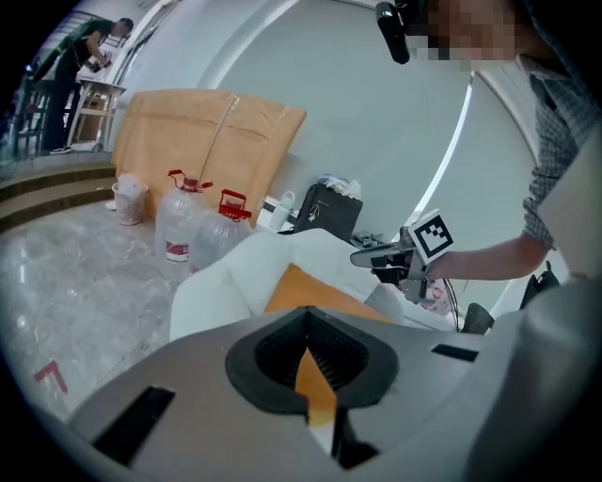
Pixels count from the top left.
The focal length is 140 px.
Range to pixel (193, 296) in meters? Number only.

0.259

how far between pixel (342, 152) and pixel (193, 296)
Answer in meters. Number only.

0.974

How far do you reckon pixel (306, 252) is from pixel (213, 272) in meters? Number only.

0.320

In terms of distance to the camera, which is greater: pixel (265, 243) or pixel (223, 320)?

pixel (265, 243)

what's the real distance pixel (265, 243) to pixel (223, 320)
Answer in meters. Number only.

0.253

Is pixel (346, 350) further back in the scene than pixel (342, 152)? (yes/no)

no

